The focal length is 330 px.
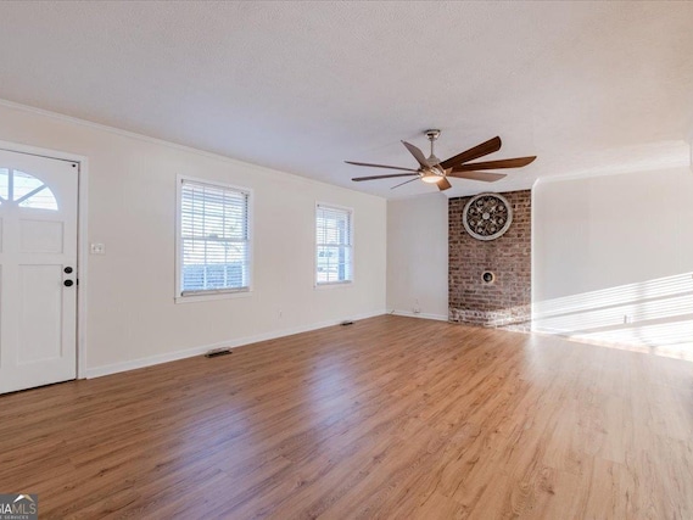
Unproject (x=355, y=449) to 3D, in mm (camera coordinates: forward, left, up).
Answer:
(2077, -54, -1180)

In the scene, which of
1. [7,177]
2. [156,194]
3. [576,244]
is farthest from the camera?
[576,244]

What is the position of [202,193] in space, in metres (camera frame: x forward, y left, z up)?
(4.23, 1.81, 0.84)

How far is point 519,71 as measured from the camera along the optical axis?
2.26 m

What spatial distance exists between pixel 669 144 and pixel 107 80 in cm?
539

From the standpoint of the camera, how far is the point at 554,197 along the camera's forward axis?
5.23m

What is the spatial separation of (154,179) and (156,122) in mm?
756

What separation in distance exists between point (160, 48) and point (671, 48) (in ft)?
10.1

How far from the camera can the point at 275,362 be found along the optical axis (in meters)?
3.83

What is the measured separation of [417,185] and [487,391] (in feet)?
12.2

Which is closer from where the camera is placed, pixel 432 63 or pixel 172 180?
pixel 432 63

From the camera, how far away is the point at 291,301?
5.28m

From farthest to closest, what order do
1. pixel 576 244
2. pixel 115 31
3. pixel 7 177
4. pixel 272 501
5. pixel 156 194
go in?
pixel 576 244
pixel 156 194
pixel 7 177
pixel 115 31
pixel 272 501

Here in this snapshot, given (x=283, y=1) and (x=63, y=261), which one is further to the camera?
(x=63, y=261)

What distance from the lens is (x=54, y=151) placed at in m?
3.12

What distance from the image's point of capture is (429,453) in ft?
6.69

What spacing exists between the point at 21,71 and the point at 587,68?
3.89 m

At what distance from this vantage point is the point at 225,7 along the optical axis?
1.74 m

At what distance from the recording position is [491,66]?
2206 mm

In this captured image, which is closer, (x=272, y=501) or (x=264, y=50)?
(x=272, y=501)

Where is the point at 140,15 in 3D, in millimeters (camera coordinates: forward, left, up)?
(1800, 1098, 1307)

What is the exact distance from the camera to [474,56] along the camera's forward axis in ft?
6.89

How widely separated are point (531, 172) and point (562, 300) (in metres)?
2.06
